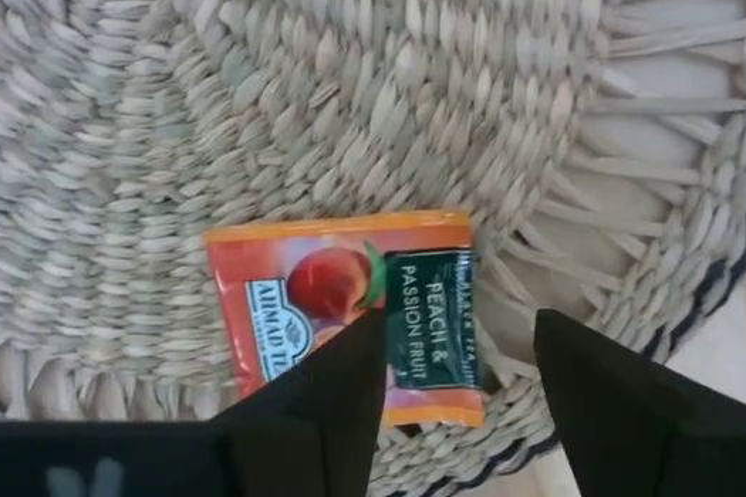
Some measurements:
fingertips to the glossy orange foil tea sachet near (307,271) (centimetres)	4.3
